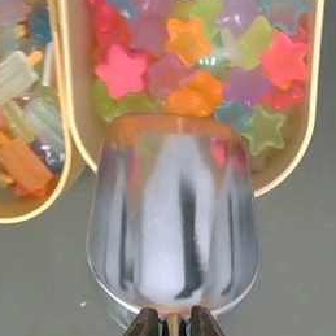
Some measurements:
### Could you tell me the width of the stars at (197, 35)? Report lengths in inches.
0.7 inches

